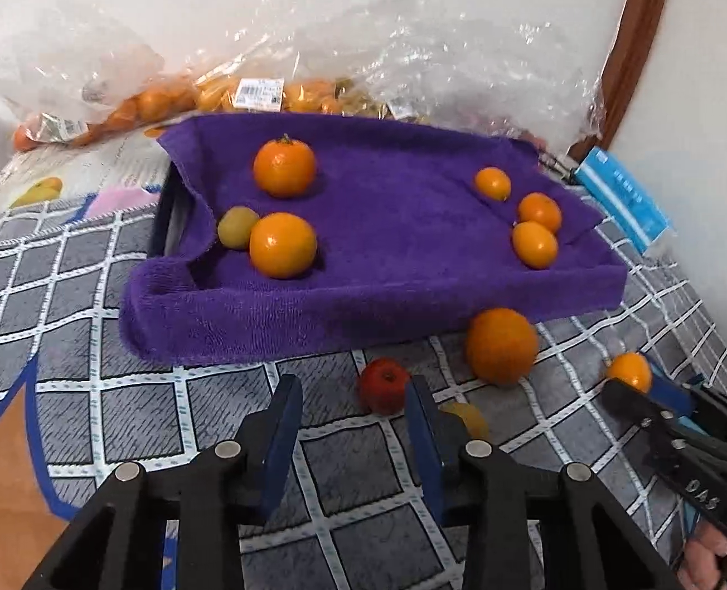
The distance of the large orange at pixel (502, 346) from the small orange at pixel (629, 371) is about 9 centimeters.
The distance between the lens and the checked grey bedcover at pixel (98, 356) is 12 centimeters.
Taking depth into account, the checked grey bedcover at pixel (98, 356) and the point at (432, 246) are 21 centimeters apart.
Measured in 3D, the distance from the point at (99, 273) to the purple towel at pixel (405, 256) is 18 centimeters.
Along the camera's viewing axis, the purple towel at pixel (405, 256) is 21 centimeters out.
Measured from the camera, the closer of the point at (517, 258) and the point at (266, 585) is the point at (266, 585).
Looking through the camera, the small red fruit at pixel (383, 385) is about 14 centimeters away.
Seen from the camera, the small orange at pixel (629, 371) lies at a depth of 16 centimeters.
